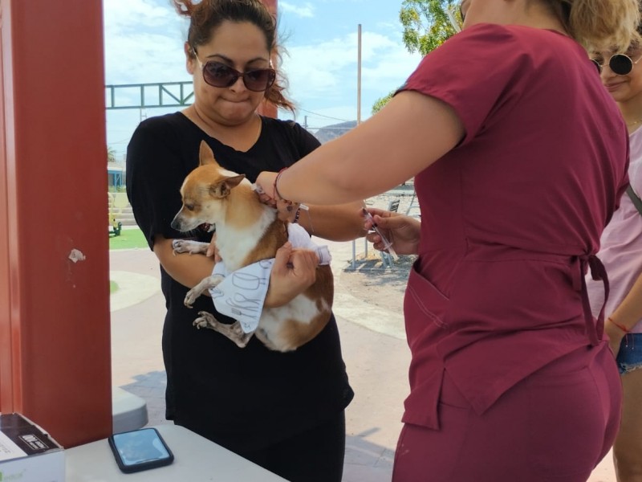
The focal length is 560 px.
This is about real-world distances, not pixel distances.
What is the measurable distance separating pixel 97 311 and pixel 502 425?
0.88 meters

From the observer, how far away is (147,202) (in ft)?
4.34

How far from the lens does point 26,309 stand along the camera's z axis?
114 cm

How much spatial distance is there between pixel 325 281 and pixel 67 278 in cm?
60

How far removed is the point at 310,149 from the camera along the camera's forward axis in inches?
65.1

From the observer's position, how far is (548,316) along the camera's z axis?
99cm

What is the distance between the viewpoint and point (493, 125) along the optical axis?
0.95 meters

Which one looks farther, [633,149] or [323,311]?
[633,149]

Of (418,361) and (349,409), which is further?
(349,409)

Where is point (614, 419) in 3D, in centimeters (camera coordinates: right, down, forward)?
(58, 35, 111)

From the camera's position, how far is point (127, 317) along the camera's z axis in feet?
21.6

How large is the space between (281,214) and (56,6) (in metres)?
0.63

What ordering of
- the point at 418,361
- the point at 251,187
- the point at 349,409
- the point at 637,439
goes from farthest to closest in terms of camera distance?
1. the point at 349,409
2. the point at 637,439
3. the point at 251,187
4. the point at 418,361

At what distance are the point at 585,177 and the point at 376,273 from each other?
28.0 ft

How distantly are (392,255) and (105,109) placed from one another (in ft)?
2.49

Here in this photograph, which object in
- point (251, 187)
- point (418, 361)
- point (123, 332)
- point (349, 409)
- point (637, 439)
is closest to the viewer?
point (418, 361)

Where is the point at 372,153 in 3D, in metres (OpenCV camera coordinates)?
(0.08, -0.14, 0.91)

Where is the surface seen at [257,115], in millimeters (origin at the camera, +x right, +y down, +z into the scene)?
(-183, -361, 1602)

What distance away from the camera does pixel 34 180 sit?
44.6 inches

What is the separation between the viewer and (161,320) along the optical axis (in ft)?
21.4

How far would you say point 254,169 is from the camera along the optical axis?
57.8 inches

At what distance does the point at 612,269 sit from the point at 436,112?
1.45 m

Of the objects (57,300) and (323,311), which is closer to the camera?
(57,300)
